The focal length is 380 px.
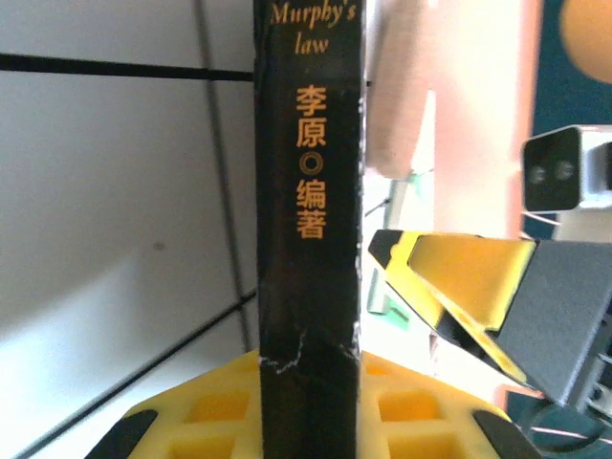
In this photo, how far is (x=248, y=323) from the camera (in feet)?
0.601

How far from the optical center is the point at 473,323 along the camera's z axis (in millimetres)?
131

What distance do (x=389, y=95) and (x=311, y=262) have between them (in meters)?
0.248

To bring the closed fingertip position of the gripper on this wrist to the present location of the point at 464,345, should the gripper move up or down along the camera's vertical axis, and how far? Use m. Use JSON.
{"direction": "down", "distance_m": 0.029}

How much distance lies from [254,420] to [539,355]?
107 millimetres

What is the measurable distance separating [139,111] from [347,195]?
10.2cm

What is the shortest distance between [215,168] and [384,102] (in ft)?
0.523

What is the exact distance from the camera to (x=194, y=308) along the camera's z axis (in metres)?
0.152

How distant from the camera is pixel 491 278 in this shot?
0.127 metres

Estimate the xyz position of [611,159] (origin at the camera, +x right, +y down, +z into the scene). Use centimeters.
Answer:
(13.8, -3.3, 16.8)

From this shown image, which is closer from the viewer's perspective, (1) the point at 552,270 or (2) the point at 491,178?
(1) the point at 552,270

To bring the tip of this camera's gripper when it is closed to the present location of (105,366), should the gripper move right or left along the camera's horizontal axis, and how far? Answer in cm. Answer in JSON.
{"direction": "left", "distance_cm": 6.5}

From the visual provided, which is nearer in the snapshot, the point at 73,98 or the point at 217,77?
the point at 73,98

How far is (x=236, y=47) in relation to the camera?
0.159 meters

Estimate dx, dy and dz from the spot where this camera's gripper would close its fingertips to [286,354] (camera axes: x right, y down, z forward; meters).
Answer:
(-0.004, -0.018, -0.044)

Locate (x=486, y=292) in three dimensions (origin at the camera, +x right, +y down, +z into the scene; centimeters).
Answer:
(6.1, 2.0, 12.7)

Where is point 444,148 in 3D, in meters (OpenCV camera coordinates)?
(0.196, -0.116, 0.528)

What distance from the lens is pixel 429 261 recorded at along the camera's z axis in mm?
143

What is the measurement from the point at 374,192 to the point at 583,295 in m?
0.200

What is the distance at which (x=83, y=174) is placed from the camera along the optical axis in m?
0.109

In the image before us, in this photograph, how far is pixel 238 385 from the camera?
0.072 meters

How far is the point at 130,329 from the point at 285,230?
10.2 cm

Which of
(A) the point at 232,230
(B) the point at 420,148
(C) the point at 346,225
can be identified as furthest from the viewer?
(B) the point at 420,148

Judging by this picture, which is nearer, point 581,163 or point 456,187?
point 581,163

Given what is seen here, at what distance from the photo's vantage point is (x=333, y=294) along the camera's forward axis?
0.049 metres

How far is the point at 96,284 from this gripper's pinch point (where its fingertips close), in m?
0.071

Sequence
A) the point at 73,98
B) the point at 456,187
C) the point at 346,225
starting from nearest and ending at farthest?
1. the point at 346,225
2. the point at 73,98
3. the point at 456,187
